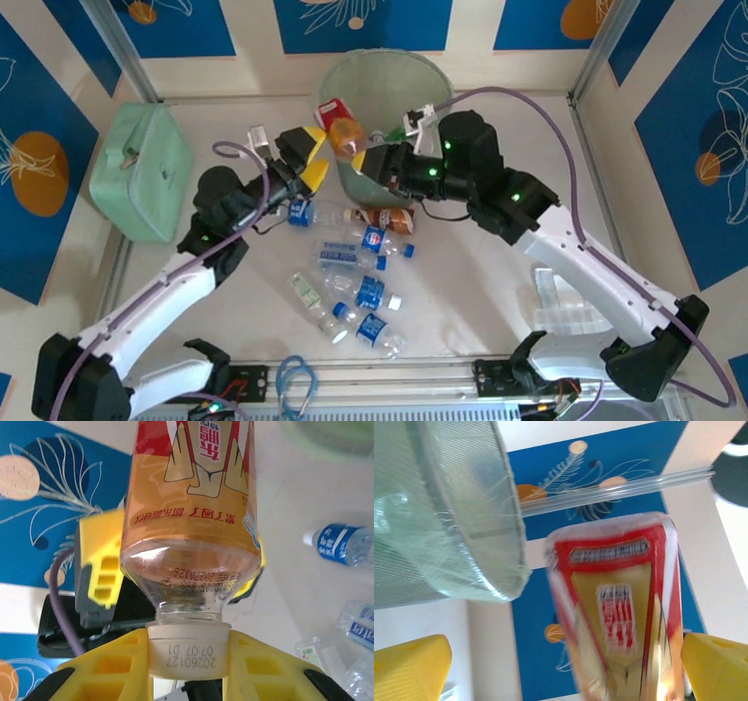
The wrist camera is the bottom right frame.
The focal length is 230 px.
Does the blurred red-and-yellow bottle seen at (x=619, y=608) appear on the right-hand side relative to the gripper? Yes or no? yes
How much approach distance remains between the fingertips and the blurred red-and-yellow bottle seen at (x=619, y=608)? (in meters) Roughly 0.006 meters.
